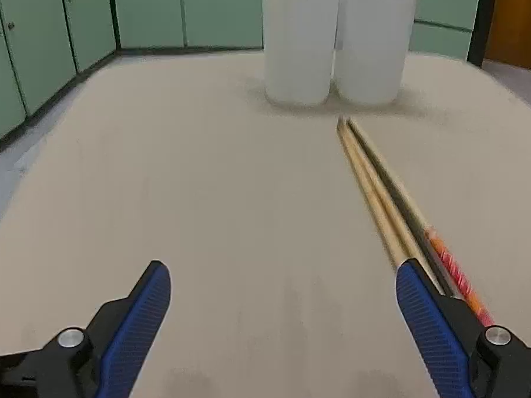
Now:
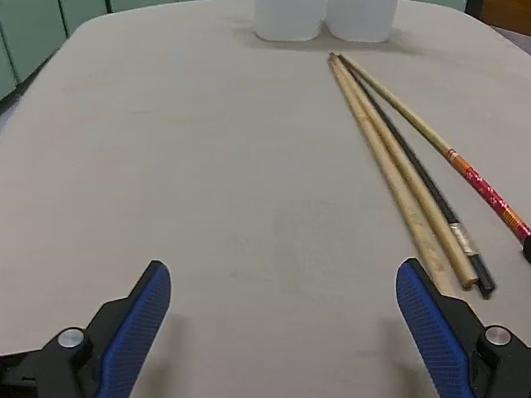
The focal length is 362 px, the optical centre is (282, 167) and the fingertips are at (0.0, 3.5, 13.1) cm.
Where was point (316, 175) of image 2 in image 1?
[325, 251]
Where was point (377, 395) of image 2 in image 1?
out of view
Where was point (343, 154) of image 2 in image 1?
[351, 229]
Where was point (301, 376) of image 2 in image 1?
out of view
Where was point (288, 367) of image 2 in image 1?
out of view
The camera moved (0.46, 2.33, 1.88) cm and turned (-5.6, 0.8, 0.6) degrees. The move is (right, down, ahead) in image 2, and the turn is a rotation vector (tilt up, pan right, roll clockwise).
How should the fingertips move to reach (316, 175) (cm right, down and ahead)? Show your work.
Match in image 1: (325, 251)
Lens distortion: small
With the camera's turn undone = (325, 251) rotated by (5.6, -0.8, -0.6) degrees = (320, 214)
Disparity in y = 214 - 175 = 39 px
Pixels from centre = 214 - 167 = 47 px
Depth = (focal length × move down - pixels from centre × move ahead) / disparity = (362 × 2.33 - 47 × 1.88) / 39 = (843.46 - 88.36) / 39 = 755.1 / 39 = 19.4 cm
Right of the camera = (x - centre x) × depth / focal length = (316 - 282) × 19.4 / 362 = 1.8 cm
Down from the camera = (y - centre y) × depth / focal length = (175 - 167) × 19.4 / 362 = 0.4 cm
From the fingertips = (right, down, depth) - fingertips = (1.8, 0.4, 19.4) - (0.0, 3.5, 13.1) = (1.8, -3.1, 6.3) cm
Between the fingers? no
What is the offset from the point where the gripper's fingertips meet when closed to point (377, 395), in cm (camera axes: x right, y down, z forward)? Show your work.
Match in image 1: out of view, so can't triangulate
Depth ≈ 11.1 cm
Right of the camera ≈ 3.5 cm
Down from the camera ≈ 8.4 cm
From the fingertips = (right, down, depth) - fingertips = (3.5, 8.4, 11.1) - (0.0, 3.5, 13.1) = (3.5, 4.9, -2.0) cm
Between the fingers? no
